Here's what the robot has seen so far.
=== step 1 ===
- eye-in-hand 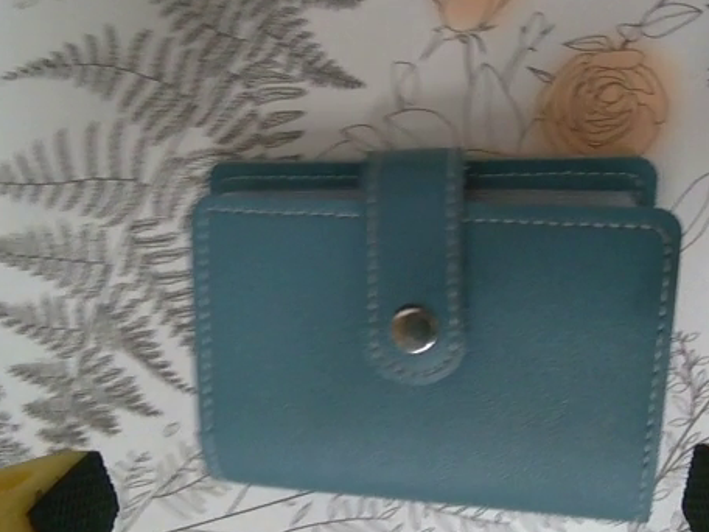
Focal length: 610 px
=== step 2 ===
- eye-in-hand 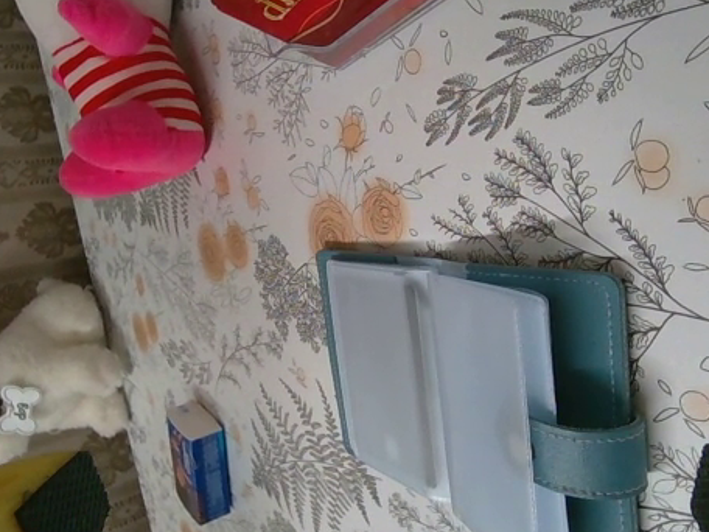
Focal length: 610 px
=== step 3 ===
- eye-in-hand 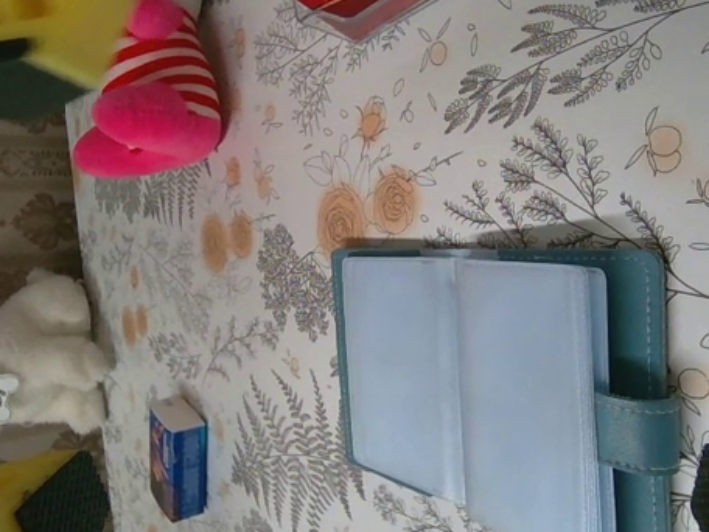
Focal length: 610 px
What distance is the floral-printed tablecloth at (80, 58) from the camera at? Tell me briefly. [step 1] The floral-printed tablecloth at (80, 58) has a depth from the camera of 15.5 centimetres.
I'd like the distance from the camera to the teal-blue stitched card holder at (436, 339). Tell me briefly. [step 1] The camera is separated from the teal-blue stitched card holder at (436, 339) by 12.5 centimetres.
